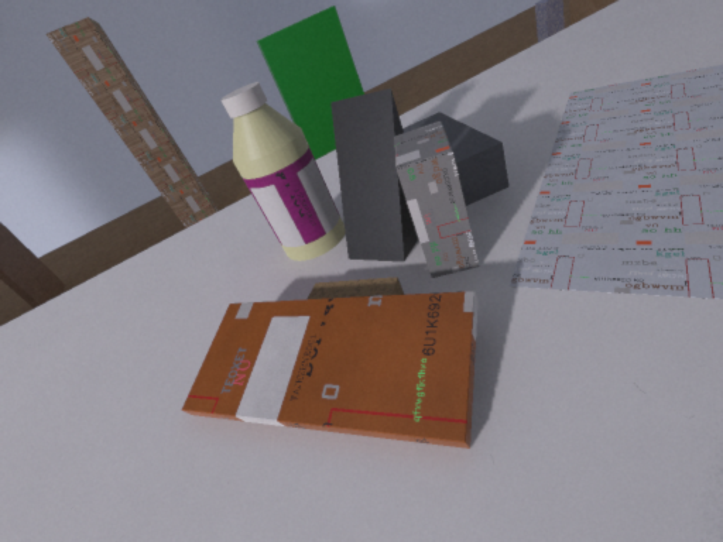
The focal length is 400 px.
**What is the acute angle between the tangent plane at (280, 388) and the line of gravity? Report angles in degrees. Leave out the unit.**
77

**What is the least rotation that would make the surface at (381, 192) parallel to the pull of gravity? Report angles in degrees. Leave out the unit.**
26

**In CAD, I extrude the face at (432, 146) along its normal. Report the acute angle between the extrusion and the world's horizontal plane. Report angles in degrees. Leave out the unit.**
90

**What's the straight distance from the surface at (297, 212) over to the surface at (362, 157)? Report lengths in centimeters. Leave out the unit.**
6.7

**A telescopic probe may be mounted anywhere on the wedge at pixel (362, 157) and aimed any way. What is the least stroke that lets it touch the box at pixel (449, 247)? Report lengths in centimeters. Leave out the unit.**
0.4

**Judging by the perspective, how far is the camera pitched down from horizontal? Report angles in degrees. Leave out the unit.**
34

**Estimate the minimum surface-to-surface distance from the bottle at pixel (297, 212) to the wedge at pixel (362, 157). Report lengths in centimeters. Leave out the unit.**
2.2

